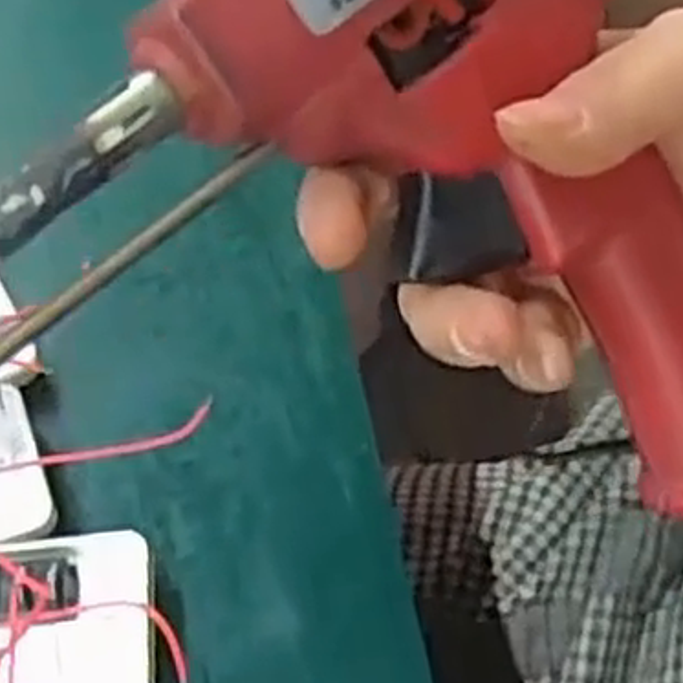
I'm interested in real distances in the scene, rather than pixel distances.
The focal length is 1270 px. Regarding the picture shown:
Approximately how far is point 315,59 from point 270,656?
15.2 cm

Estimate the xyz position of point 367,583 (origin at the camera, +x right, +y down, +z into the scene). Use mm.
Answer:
(6, 57, 315)

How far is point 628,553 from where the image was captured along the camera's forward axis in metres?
0.42

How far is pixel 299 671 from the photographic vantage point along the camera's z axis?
0.998 ft

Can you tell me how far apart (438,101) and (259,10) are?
0.127ft

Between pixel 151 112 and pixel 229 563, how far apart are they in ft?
0.46

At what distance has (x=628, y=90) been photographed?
228mm

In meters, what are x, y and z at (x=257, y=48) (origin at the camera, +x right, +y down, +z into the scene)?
(-0.014, -0.049, 0.210)

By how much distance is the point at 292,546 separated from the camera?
12.53 inches

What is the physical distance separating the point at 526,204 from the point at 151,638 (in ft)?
0.43

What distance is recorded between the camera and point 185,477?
32.7cm

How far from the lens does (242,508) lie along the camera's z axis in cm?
32.3

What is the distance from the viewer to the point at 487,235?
0.796 ft

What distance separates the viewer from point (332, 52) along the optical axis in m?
0.22

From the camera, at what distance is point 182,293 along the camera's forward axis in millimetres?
358

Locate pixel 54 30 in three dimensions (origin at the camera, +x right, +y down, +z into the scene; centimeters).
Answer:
(-9.5, -10.3, 41.2)
